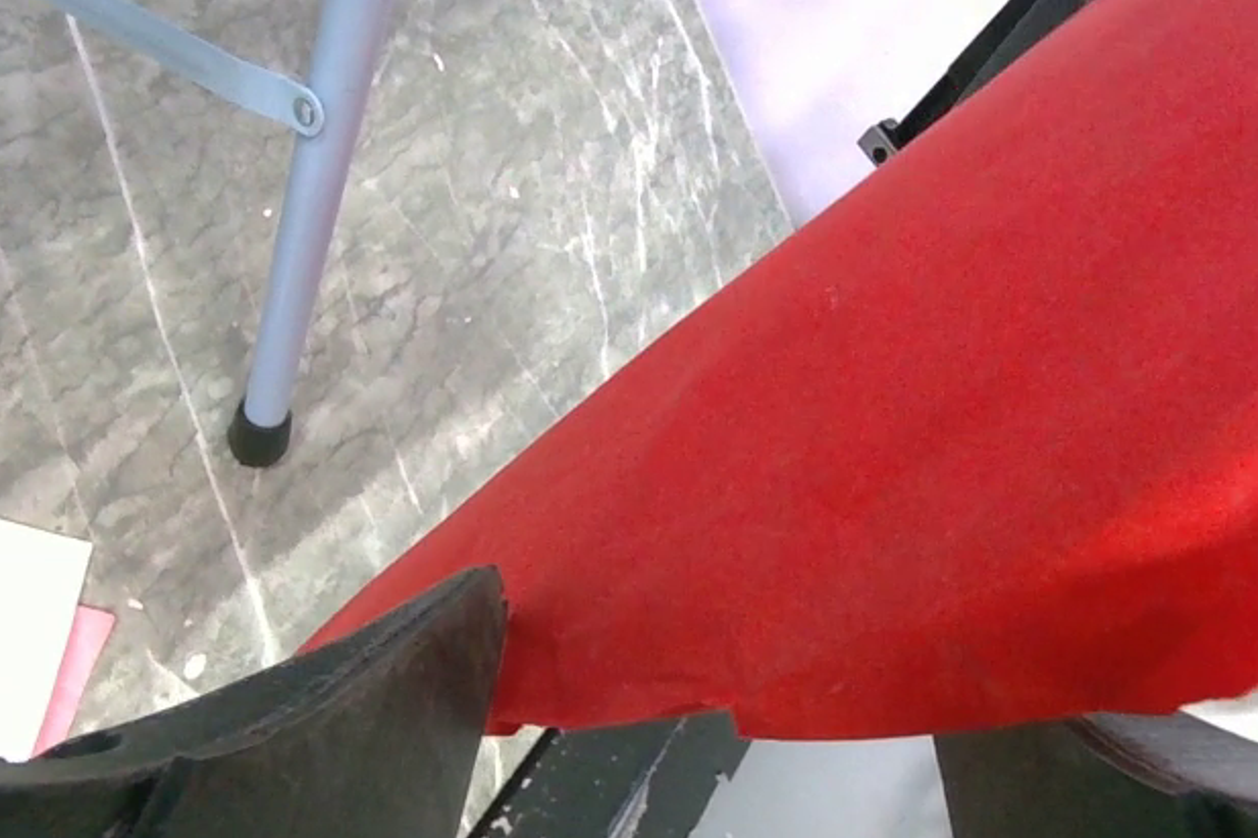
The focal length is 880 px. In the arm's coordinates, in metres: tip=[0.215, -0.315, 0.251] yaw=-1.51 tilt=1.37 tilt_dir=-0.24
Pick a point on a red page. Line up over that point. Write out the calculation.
Red page: at (983, 486)
Where the gripper would land: (118, 670)
Gap right in the picture: about -0.025 m (measured in the arm's xy plane; from this camera angle, the point appears right of the landing spot)
Gap up in the picture: about 0.001 m
Picture right, in the arm's axes = (cos(yaw), sin(yaw)) = (cos(-1.51), sin(-1.51)) = (0.061, -0.998)
Picture up, in the arm's axes = (-sin(yaw), cos(yaw)) = (0.998, 0.061)
Move = gap right * picture right + gap up * picture up = -0.025 * (0.061, -0.998) + 0.001 * (0.998, 0.061) = (-0.001, 0.025) m
Goal = tip + move = (0.215, -0.315) + (-0.001, 0.025) = (0.214, -0.290) m
Length of the move = sqrt((-0.001)^2 + 0.025^2) = 0.025 m
Lined up already (within 0.02 m)? 0.025 >= 0.02, so no
